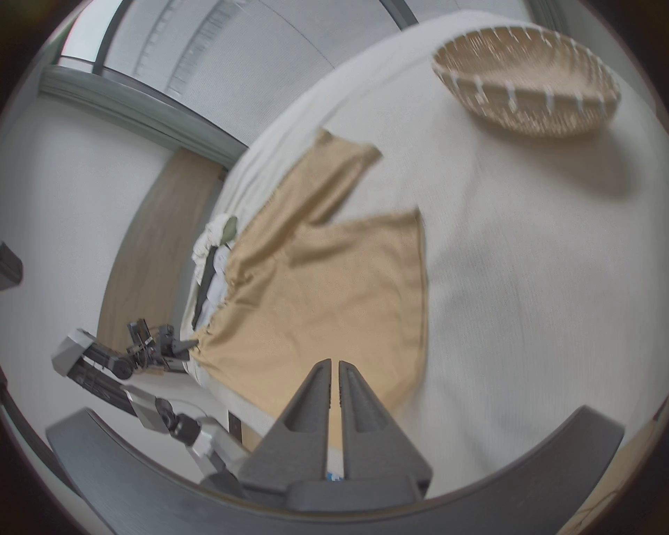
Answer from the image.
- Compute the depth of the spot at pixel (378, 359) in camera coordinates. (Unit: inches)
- Depth: 6.6 inches.
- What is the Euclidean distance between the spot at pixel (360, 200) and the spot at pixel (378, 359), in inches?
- Roughly 8.1 inches in a straight line.
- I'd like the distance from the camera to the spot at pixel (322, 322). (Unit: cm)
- That's 23.0 centimeters.
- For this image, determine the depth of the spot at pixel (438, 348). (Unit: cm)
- It's about 13.6 centimeters away.
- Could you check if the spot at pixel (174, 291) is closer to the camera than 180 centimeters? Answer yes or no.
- yes
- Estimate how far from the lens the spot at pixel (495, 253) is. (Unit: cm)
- The camera is 12.3 centimeters from the spot at pixel (495, 253).
